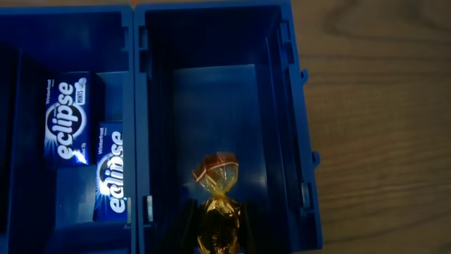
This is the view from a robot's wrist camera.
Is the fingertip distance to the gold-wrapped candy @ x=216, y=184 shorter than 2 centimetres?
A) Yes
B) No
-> A
